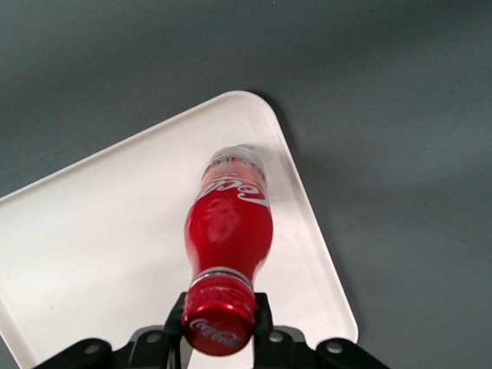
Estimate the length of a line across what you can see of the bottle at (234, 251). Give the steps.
True size ~ 4.2 cm
Opposite edges: (186, 250), (269, 252)
Apparent size = sqrt((269 - 186)**2 + (252 - 250)**2) = 83 px
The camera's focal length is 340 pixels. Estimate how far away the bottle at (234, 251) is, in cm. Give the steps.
Distance = focal length * true size / apparent size = 340 * 4.2 / 83 = 17.2 cm
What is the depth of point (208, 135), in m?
0.293
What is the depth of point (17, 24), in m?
0.295
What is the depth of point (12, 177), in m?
0.334
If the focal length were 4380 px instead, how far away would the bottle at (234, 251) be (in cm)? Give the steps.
Distance = focal length * true size / apparent size = 4380 * 4.2 / 83 = 221.6 cm
